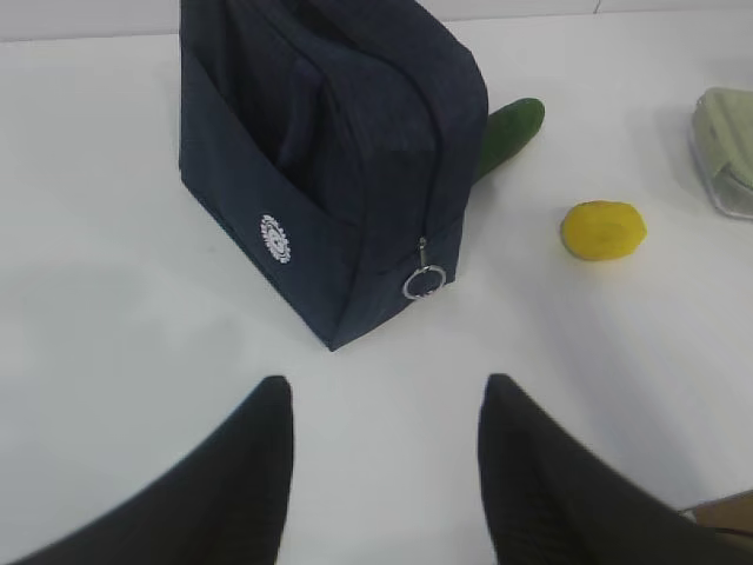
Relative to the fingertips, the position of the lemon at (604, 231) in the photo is higher.
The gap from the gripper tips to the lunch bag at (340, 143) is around 14 centimetres.
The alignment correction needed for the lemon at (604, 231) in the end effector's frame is 15 centimetres right and 5 centimetres down.
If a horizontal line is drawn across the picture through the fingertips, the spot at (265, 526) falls below it.
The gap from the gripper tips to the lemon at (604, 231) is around 33 centimetres.
